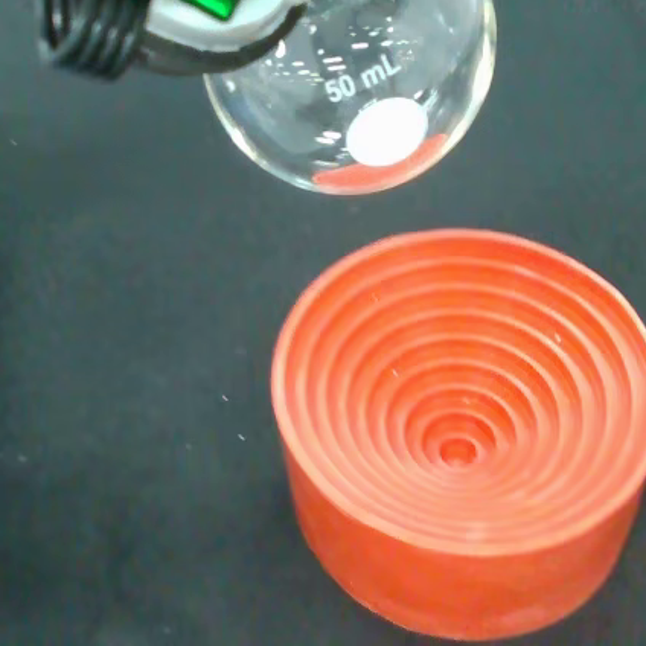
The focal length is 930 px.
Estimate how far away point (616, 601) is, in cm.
24.4
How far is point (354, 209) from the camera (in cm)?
34.7
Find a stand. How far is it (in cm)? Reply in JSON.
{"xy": [470, 434], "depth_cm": 26.7}
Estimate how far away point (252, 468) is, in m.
0.279
